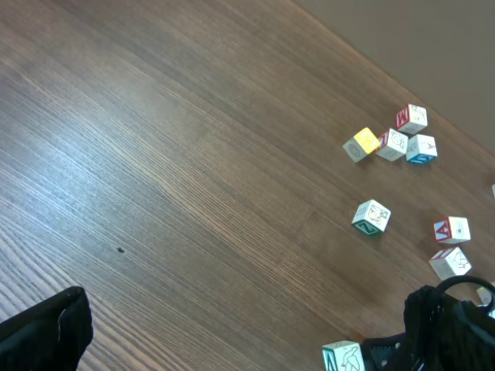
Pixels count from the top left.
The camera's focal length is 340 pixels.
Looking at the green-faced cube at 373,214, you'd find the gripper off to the left in this shot.
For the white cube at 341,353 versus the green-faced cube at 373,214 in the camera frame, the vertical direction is down.
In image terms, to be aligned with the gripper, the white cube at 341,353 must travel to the left.
